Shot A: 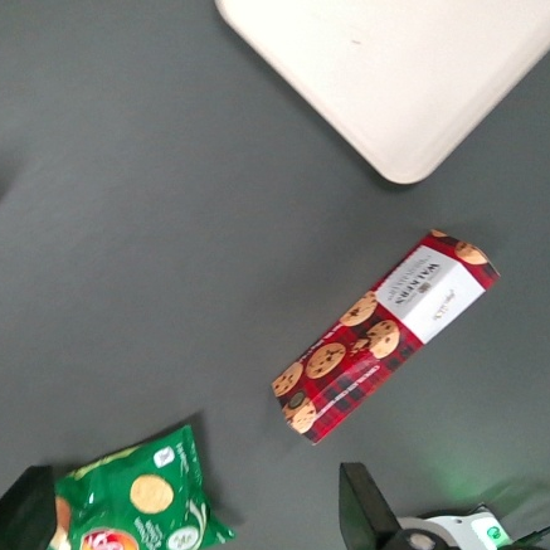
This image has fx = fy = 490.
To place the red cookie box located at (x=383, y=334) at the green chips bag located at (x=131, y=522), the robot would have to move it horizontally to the left in the image.
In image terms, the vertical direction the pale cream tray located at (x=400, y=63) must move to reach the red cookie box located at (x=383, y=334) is down.
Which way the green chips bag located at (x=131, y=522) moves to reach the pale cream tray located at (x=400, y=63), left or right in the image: right.
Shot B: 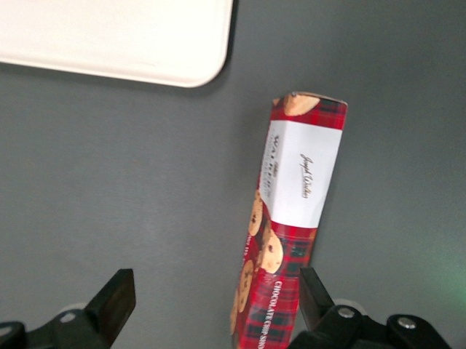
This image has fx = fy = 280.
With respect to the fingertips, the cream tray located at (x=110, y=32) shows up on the left side of the frame.
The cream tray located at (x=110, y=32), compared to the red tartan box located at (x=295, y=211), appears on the left side in the image.
